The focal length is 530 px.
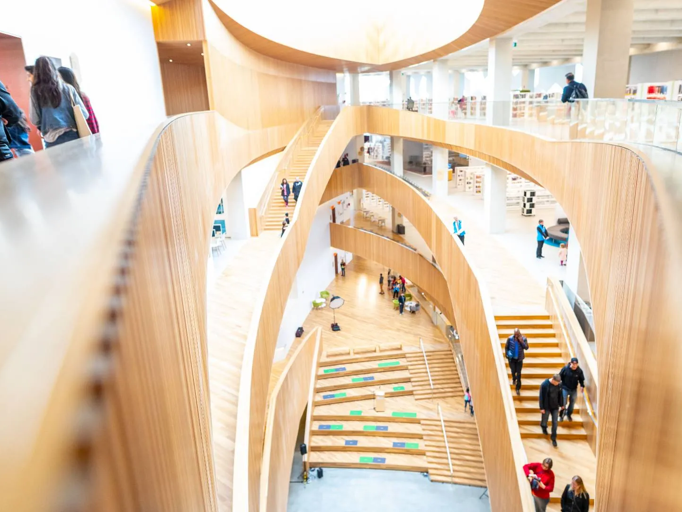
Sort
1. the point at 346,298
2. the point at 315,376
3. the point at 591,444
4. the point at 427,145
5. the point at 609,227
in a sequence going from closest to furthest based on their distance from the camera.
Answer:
1. the point at 609,227
2. the point at 591,444
3. the point at 315,376
4. the point at 346,298
5. the point at 427,145

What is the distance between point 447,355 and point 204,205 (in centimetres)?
1410

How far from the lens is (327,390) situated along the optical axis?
1878 centimetres

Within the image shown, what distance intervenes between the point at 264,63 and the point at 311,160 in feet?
14.4

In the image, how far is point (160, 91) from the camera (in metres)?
12.9

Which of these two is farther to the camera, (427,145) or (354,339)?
(427,145)

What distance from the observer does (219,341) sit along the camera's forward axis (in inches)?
360

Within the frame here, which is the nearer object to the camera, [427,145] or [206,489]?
[206,489]

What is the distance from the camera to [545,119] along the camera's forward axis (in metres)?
10.4

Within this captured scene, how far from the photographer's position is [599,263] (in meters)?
6.60

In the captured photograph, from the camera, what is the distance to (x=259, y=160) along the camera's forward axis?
20698mm

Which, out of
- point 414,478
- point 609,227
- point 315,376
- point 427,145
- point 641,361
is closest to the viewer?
point 641,361

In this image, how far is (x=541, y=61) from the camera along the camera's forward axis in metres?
31.0

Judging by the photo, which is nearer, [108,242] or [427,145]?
[108,242]

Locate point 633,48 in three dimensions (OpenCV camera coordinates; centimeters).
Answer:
(1252, -887, 2194)

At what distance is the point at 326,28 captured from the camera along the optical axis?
20049 millimetres

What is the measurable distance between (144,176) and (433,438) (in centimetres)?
1556

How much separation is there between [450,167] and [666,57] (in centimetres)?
1462

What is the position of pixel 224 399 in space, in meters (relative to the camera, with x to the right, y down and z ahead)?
(-1.69, 2.09, 7.80)

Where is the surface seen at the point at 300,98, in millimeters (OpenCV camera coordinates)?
(-1767, -6895, 23328)

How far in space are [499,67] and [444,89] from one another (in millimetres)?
7468

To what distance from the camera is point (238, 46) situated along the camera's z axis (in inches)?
651

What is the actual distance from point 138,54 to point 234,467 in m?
8.96
